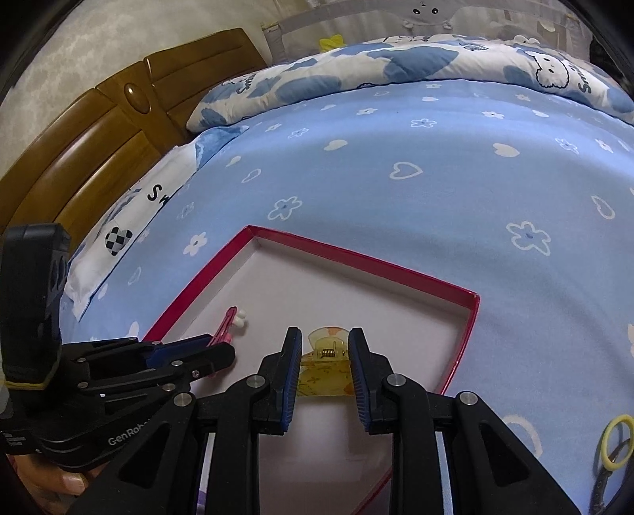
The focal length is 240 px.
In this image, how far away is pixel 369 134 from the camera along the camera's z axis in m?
0.328

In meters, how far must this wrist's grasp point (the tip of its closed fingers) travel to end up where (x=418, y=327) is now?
0.059

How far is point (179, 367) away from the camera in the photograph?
112mm

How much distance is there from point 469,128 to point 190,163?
0.640 metres

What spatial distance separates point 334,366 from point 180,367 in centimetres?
8.6

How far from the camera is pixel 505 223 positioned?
0.157m

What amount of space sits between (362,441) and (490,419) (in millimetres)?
77

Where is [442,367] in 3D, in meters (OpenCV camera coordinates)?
(0.068, 0.054, 0.118)

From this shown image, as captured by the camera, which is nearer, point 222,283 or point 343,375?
point 343,375

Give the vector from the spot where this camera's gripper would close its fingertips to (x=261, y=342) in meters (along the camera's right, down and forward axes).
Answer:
(-0.046, 0.016, 0.042)

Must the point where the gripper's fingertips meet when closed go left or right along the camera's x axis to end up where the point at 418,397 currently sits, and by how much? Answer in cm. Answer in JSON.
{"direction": "right", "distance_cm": 3.1}

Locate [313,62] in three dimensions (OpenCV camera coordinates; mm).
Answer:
(-28, -731, 620)

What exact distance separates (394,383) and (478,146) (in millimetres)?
302

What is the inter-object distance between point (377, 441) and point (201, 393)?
0.133 m

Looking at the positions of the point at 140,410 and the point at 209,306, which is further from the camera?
the point at 209,306

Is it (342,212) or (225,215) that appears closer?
(342,212)

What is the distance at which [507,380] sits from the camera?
0.318 feet

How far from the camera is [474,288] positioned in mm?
139

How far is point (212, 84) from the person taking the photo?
0.853 m

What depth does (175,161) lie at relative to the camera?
0.534 m

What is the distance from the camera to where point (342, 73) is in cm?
55.7

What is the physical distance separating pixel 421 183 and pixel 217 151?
1.945 feet

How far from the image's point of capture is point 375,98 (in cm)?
45.6

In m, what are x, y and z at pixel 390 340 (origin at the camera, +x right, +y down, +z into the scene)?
(0.042, 0.042, 0.141)

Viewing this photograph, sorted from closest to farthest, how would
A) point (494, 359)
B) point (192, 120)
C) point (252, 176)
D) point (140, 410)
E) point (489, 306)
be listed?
1. point (140, 410)
2. point (494, 359)
3. point (489, 306)
4. point (252, 176)
5. point (192, 120)

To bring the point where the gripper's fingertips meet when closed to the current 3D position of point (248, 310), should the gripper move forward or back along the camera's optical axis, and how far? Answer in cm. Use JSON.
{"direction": "forward", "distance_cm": 6.6}

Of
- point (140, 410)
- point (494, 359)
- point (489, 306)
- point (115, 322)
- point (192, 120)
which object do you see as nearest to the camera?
point (140, 410)
